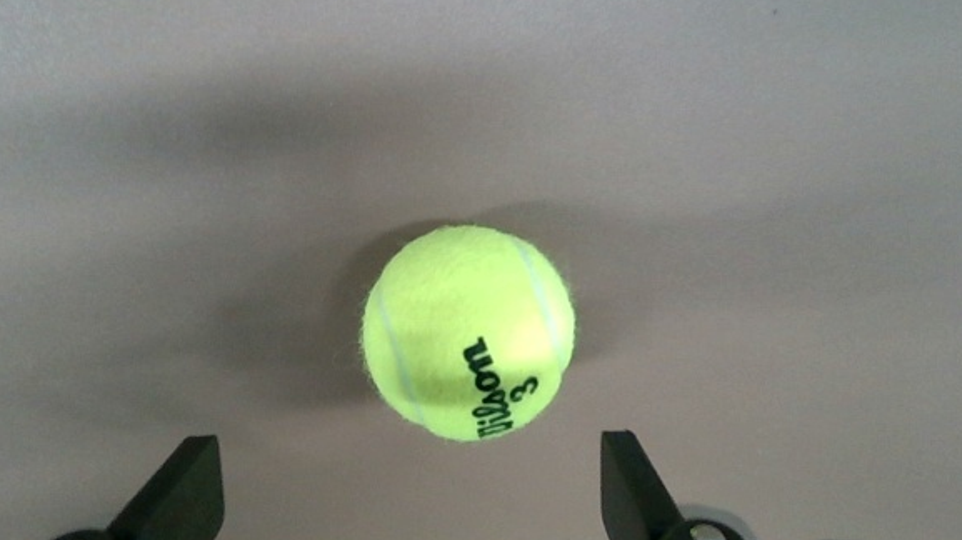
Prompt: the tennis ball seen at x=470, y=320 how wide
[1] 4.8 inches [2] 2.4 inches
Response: 2

